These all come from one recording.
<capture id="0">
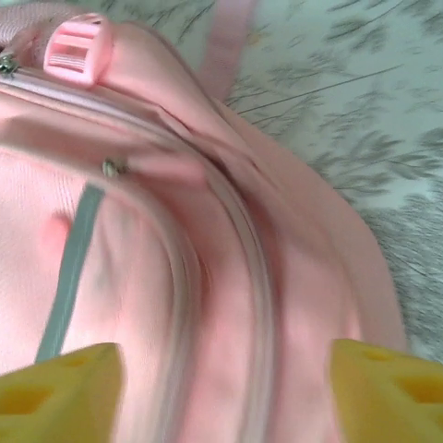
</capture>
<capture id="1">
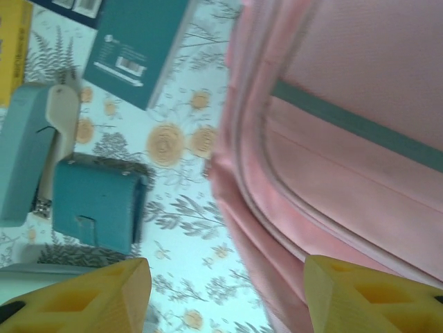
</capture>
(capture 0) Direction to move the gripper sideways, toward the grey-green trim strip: left.
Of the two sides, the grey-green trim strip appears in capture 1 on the right.
